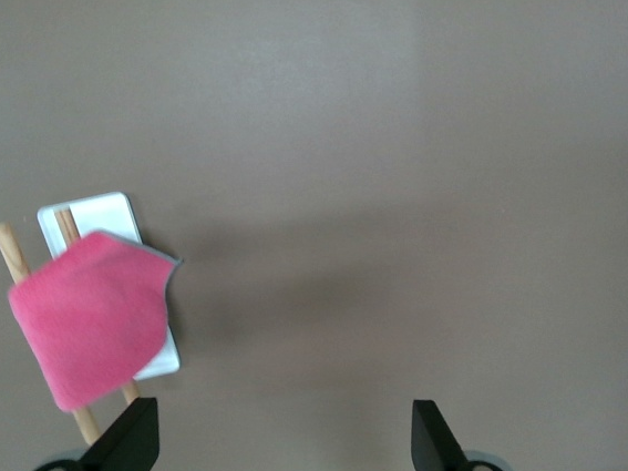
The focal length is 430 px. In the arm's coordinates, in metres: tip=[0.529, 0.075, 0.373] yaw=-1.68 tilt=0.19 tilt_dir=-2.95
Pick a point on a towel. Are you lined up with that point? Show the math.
Towel: pixel (91, 315)
Where the gripper would land: (288, 211)
Error right in the picture ~ -0.203 m
Error up in the picture ~ -0.081 m
Picture right, in the arm's axes = (cos(yaw), sin(yaw)) = (cos(-1.68), sin(-1.68)) = (-0.109, -0.994)
Picture up, in the arm's axes = (-sin(yaw), cos(yaw)) = (0.994, -0.109)
Move = error right * picture right + error up * picture up = -0.203 * (-0.109, -0.994) + (-0.081) * (0.994, -0.109) = (-0.058, 0.211) m
Target = tip + move = (0.529, 0.075) + (-0.058, 0.211) = (0.471, 0.286) m
Length of the move = sqrt((-0.058)**2 + 0.211**2) = 0.219 m
Lined up (within 0.02 m)? 0.219 >= 0.02, so no
